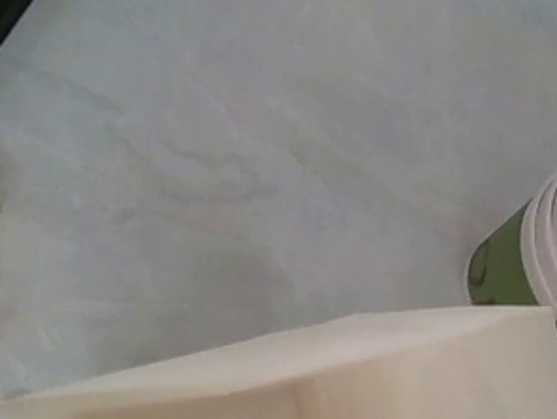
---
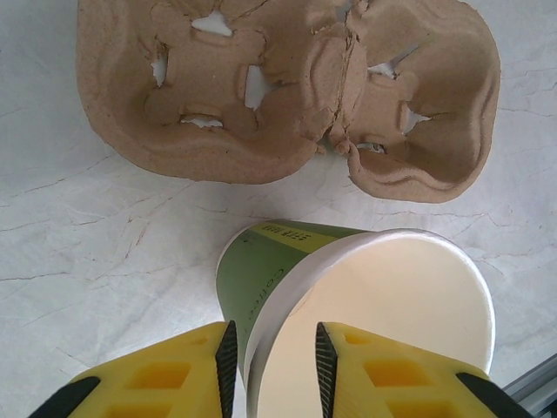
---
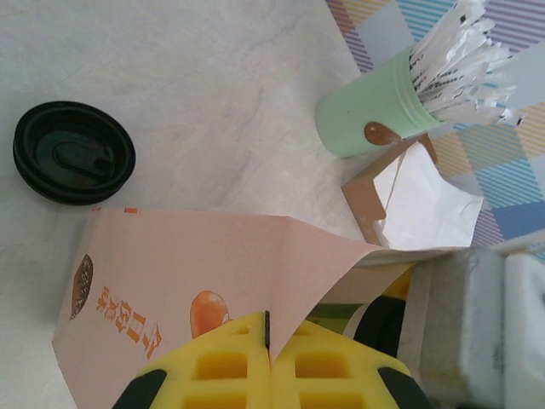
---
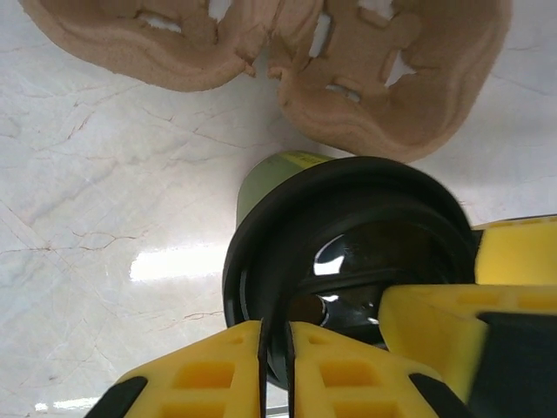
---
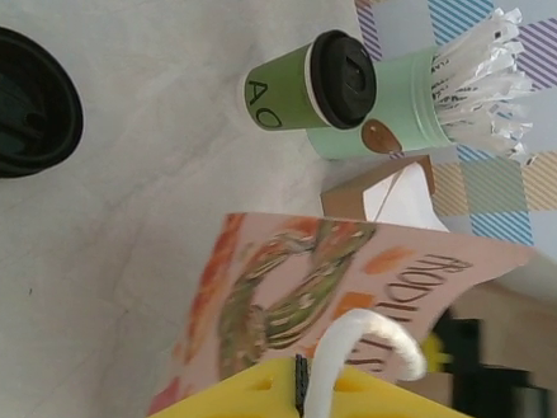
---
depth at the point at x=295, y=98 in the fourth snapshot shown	0.159 m
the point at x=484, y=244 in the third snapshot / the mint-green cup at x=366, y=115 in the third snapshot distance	0.469 m
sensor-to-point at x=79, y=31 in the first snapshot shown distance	0.444 m
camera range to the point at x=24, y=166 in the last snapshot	0.301 m
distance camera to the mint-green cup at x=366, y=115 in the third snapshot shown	0.440 m
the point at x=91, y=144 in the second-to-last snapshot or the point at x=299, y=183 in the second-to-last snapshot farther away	The point at x=91, y=144 in the second-to-last snapshot
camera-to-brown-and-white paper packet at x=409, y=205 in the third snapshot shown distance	0.546 m
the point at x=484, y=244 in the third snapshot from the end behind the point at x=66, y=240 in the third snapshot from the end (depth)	0.412 m
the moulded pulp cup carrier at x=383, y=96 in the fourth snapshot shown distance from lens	0.202 m
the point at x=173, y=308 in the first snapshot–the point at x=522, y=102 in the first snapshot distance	0.266 m
